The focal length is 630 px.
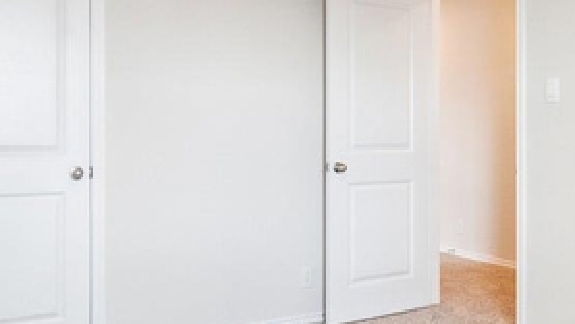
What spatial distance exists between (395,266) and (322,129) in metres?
0.97

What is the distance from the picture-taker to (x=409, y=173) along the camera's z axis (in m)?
3.95

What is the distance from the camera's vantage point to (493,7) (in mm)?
5574

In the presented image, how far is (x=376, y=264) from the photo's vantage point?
12.6 ft

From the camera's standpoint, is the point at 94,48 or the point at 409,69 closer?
the point at 94,48

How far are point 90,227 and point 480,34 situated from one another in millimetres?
4059

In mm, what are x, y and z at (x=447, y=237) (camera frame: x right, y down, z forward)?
(1575, 740, 6030)

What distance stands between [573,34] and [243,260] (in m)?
2.14

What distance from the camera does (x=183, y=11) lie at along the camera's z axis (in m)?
3.37

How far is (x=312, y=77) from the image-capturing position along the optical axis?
3774 millimetres

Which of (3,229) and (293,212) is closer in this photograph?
(3,229)

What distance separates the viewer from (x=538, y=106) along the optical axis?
326cm

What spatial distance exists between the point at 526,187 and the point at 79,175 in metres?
2.32

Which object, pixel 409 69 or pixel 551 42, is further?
pixel 409 69

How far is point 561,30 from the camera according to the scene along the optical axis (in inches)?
123

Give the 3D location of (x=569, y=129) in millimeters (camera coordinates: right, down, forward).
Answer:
(1443, -164, 3094)

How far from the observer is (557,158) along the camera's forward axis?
10.4 feet

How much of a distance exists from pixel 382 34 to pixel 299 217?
1.24 meters

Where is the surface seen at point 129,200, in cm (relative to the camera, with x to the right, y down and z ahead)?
(-79, 20, 326)

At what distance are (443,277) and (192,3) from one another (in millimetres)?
2920

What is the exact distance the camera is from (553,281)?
3.20 metres
